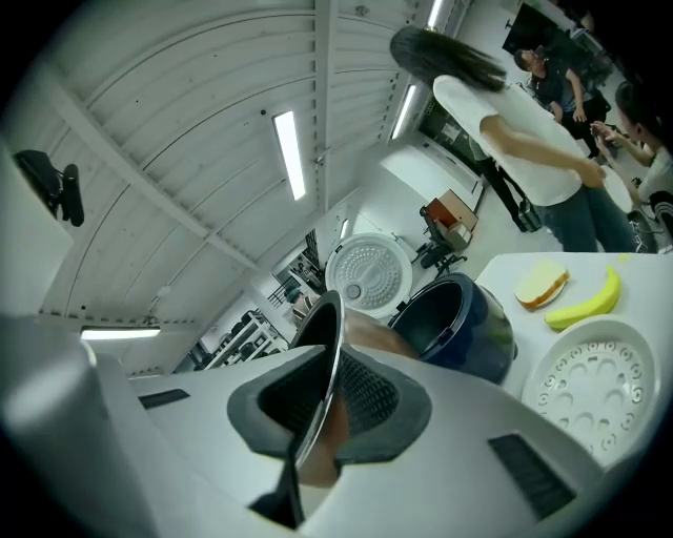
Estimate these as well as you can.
Q1. Is the point at column 229, row 261 more remote from the camera than the point at column 362, row 171? Write 1 for yes and 0 for no.
A1. 0

Q2. I'd like to know the distance between the point at column 415, row 171 and the point at column 243, row 256.
A2. 3.89 metres

Q3. How far away from the viewer does the point at column 372, row 172 sit?
A3. Around 3.24 metres.

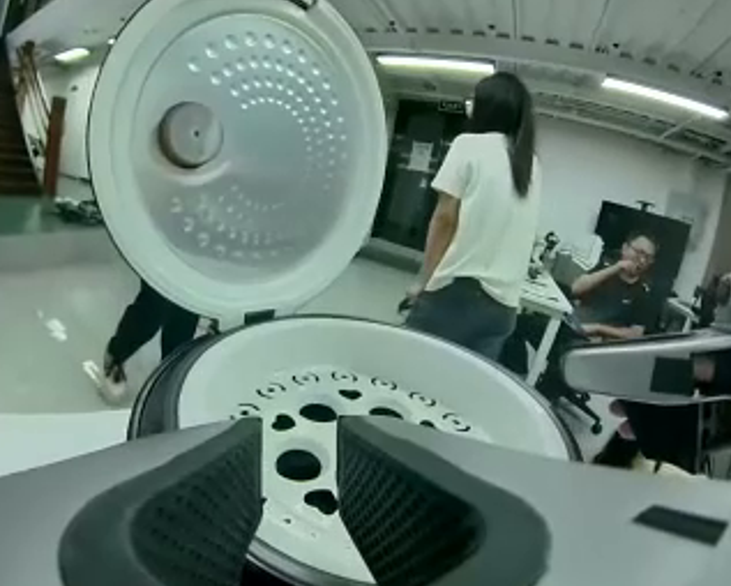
Q4. Is the point at column 390, row 271 more remote from the camera than the point at column 111, row 266? Write 1 for yes and 0 for no.
A4. 1

Q5. I'd like to know the distance between the point at column 8, row 374 and the point at column 390, row 271.
A5. 4.32 metres

Q6. How far away from the viewer does the point at column 515, row 464 sit?
A6. Around 0.08 metres.

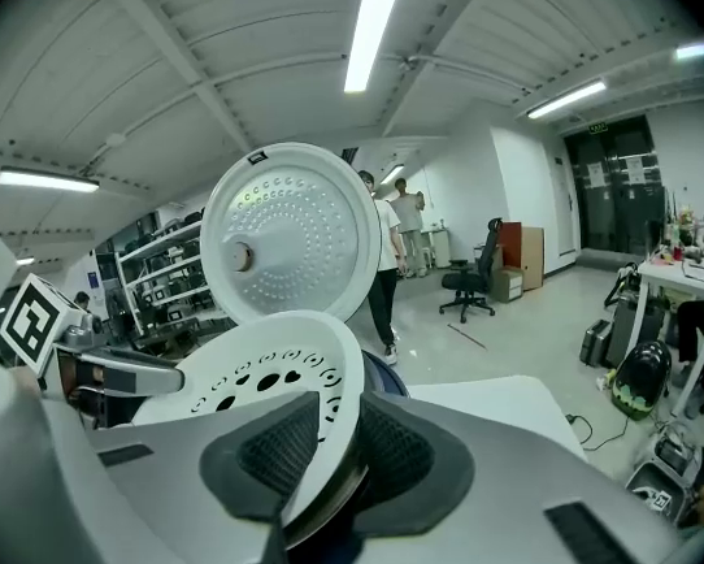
Q7. Is the point at column 160, row 313 more remote from the camera than the point at column 174, row 350? Write 1 for yes and 0 for no.
A7. 1

Q8. I'd like to know the distance between the point at column 399, row 169 and the point at column 174, row 350.
A8. 5.18 metres

Q9. How far away from the viewer does the point at column 494, row 211 sit?
A9. Around 2.48 metres.

